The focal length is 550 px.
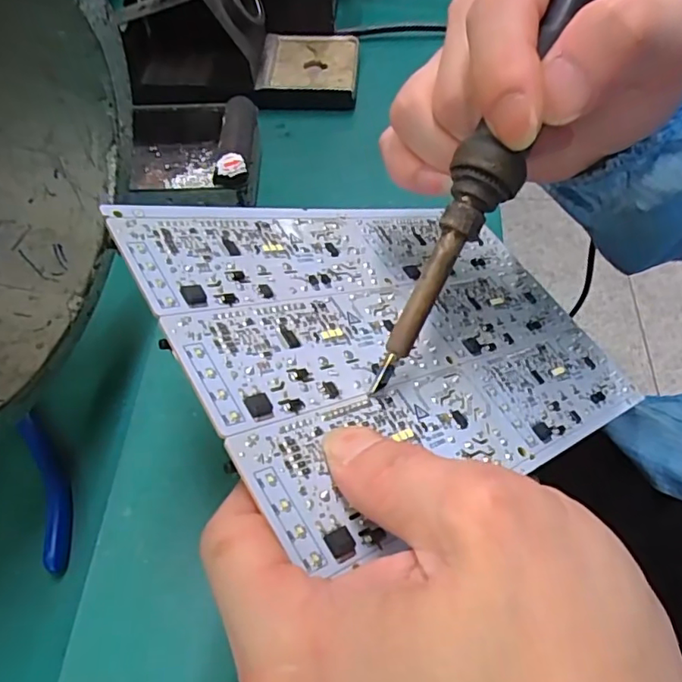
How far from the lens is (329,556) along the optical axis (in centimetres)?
13.3

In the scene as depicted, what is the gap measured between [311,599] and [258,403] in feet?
0.19

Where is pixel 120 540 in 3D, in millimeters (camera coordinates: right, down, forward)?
(-89, 80, 223)

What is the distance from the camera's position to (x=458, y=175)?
0.554ft

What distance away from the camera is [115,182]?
10.01 inches

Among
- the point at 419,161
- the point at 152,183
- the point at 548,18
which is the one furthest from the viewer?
the point at 152,183

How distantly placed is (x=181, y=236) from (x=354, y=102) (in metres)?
0.24

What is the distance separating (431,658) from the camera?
0.10 meters

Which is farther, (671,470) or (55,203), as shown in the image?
(671,470)

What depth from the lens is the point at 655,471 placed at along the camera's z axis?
37.5 centimetres

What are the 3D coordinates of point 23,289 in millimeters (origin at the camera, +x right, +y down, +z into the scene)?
(-141, -23, 246)

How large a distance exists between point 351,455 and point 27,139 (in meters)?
0.20

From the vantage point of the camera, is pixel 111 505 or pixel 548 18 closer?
pixel 548 18

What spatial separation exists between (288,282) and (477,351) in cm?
8.3

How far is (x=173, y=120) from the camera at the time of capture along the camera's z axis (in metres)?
0.35

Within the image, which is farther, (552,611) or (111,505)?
(111,505)

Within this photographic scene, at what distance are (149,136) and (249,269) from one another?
22.3 cm

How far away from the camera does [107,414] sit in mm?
265

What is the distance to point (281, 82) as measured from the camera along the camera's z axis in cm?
38.4

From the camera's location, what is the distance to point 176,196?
1.022 ft

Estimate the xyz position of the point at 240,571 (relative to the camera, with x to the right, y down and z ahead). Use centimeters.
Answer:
(-2.1, 4.9, 11.7)

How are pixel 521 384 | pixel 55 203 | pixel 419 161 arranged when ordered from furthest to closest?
pixel 55 203 → pixel 521 384 → pixel 419 161

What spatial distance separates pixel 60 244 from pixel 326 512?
0.623 feet
